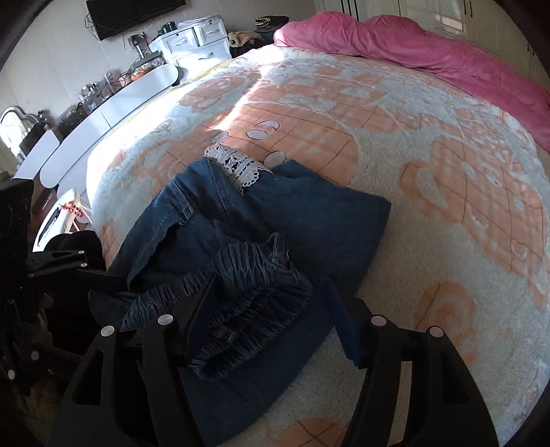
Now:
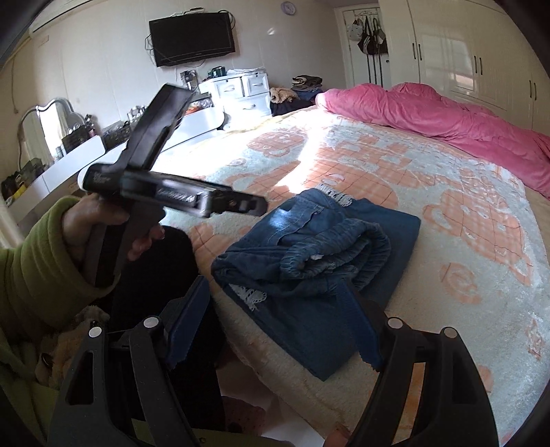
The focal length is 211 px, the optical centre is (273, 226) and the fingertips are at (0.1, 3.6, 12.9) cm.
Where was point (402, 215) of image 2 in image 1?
[354, 198]
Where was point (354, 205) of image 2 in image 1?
[264, 182]
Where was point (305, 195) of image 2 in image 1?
[183, 176]
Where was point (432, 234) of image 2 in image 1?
[413, 221]
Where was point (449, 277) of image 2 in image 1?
[432, 317]
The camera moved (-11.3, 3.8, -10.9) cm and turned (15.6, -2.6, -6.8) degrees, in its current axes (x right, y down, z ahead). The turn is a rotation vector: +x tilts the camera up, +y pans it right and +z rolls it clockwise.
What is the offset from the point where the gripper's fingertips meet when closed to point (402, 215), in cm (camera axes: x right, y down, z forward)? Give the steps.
In image 1: (354, 198)
Lens distortion: large, but it has little effect on this depth
Without the rotation = (354, 198) rotated by (-15.6, 2.6, 6.8) degrees = (365, 266)
Parallax in y = 266 − 215 = 51 px
Pixels from centre = 266 − 226 = 40 px
Depth = (focal length × move down − pixels from centre × move ahead) / parallax = (211 × 3.8 − 40 × (-10.9)) / 51 = (801.8 − (-436)) / 51 = 1237.8 / 51 = 24.3 cm
Right of the camera ≈ 17.1 cm
Down from the camera ≈ -1.4 cm
Offset = (right, down, depth) − fingertips = (17.1, -1.4, 24.3) − (0.1, 3.6, 12.9) = (17.0, -5.0, 11.4) cm
Would the fingertips close on that exact spot? no
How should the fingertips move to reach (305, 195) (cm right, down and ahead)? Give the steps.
In image 1: (183, 176)
Lens distortion: small
Without the rotation = (183, 176) rotated by (-15.6, 2.6, 6.8) degrees = (200, 225)
Parallax in x = 200 − 305 = -105 px
Pixels from centre = 200 − 273 = -73 px
Depth = (focal length × move right − pixels from centre × move ahead) / parallax = (211 × (-11.3) − (-73) × (-10.9)) / (-105) = (-2384.3 − 795.7) / (-105) = -3180 / (-105) = 30.3 cm
Right of the camera = (x − centre x) × depth / focal length = (305 − 273) × 30.3 / 211 = 4.6 cm
Down from the camera = (y − centre y) × depth / focal length = (195 − 226) × 30.3 / 211 = -4.5 cm
Offset = (right, down, depth) − fingertips = (4.6, -4.5, 30.3) − (0.1, 3.6, 12.9) = (4.5, -8.1, 17.4) cm
Would the fingertips close on that exact spot? no
